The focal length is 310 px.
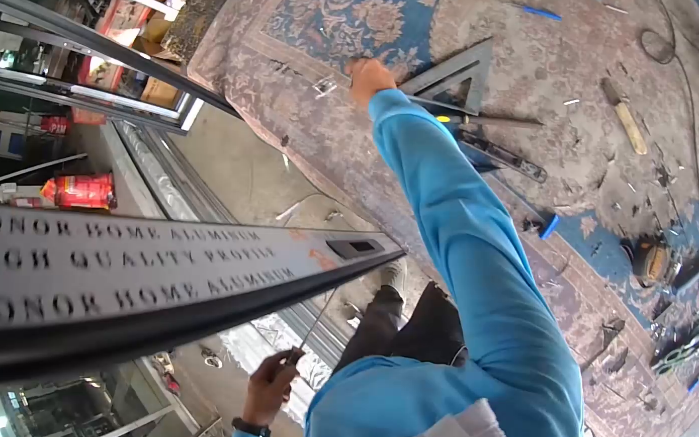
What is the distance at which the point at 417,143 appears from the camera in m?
0.402

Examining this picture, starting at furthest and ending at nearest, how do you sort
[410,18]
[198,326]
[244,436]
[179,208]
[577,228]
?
1. [179,208]
2. [410,18]
3. [577,228]
4. [244,436]
5. [198,326]

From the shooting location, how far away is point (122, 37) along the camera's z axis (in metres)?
1.210

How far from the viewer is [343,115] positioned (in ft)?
2.073

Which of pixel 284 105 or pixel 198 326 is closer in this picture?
pixel 198 326

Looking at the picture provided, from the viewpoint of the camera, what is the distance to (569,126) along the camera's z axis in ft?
1.507

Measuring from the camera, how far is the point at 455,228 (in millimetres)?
315

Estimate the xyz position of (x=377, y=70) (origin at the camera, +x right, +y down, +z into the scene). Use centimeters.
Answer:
(5.2, -25.7, 49.5)

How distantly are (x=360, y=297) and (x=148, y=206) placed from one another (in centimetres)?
169.2

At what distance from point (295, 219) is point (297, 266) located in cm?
137.6

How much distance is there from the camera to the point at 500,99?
0.508 m

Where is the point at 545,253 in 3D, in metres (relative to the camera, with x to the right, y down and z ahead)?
(0.364, 0.068, 0.490)

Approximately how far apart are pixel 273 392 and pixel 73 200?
2.768m

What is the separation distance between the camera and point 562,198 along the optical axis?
47.6 centimetres

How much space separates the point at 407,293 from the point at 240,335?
1.084m

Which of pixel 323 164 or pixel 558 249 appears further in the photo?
pixel 323 164

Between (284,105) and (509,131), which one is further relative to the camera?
(284,105)

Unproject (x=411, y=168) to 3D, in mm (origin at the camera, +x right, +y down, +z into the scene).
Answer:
(84, -66, 409)

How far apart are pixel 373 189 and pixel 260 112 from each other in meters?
0.353

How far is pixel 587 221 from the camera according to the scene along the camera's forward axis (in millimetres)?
458

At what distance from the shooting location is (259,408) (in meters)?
0.434

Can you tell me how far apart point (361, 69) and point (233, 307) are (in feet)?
1.569

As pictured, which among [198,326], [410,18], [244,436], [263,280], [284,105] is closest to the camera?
[198,326]
